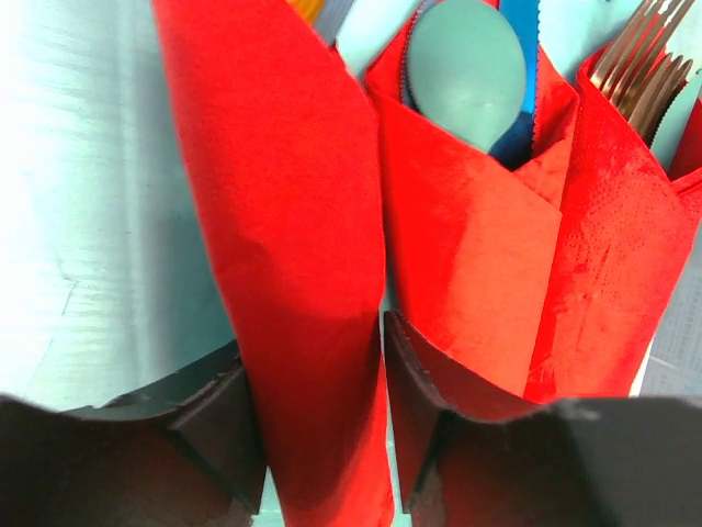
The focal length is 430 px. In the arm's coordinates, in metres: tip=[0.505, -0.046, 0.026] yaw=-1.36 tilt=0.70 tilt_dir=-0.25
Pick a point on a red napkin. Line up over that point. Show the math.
Red napkin: pixel (279, 131)
Going straight down, the gripper lands at: (334, 318)
Error right in the image ≈ -0.026 m
Error up in the image ≈ 0.061 m
Image right, in the arm's axes = (cos(yaw), sin(yaw)) = (cos(-1.36), sin(-1.36)) = (0.209, -0.978)
Image up, in the arm's axes = (-sin(yaw), cos(yaw)) = (0.978, 0.209)
Move = error right × image right + error up × image up = -0.026 × (0.209, -0.978) + 0.061 × (0.978, 0.209) = (0.054, 0.038) m
New position = tip + move = (0.505, -0.046) + (0.054, 0.038) = (0.559, -0.008) m
Distance to move = √(0.054² + 0.038²) = 0.066 m
Lined up before moving (within 0.02 m)? 0.066 ≥ 0.02, so no
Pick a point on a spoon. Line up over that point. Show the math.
Spoon: pixel (466, 68)
Going straight down, the gripper lands at: (334, 318)
Error right in the image ≈ 0.038 m
Error up in the image ≈ 0.080 m
Image right, in the arm's axes = (cos(yaw), sin(yaw)) = (cos(-1.36), sin(-1.36)) = (0.209, -0.978)
Image up, in the arm's axes = (-sin(yaw), cos(yaw)) = (0.978, 0.209)
Move = error right × image right + error up × image up = 0.038 × (0.209, -0.978) + 0.080 × (0.978, 0.209) = (0.086, -0.020) m
New position = tip + move = (0.505, -0.046) + (0.086, -0.020) = (0.591, -0.066) m
Distance to move = √(0.086² + (-0.020)²) = 0.088 m
Lined up before moving (within 0.02 m)? 0.088 ≥ 0.02, so no
